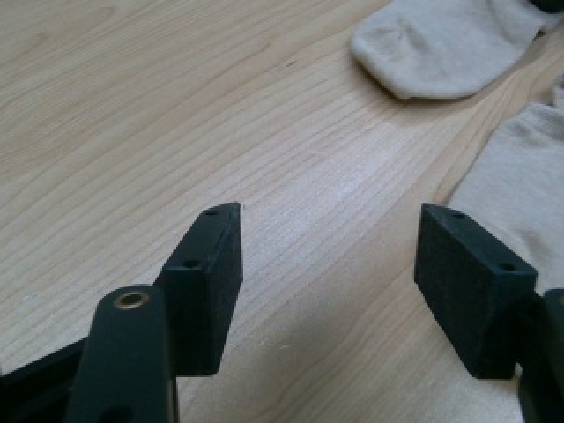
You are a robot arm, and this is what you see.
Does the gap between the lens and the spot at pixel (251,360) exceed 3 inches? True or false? true
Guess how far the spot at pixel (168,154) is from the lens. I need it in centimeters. The spot at pixel (168,154) sits about 17.6 centimeters away.
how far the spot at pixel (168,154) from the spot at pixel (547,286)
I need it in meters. It's about 0.164 meters.
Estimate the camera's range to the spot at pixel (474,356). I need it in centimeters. That's 7.4 centimeters.
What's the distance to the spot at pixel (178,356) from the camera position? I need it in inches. 3.0 inches.
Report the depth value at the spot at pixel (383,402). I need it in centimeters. 12.0 centimeters from the camera.
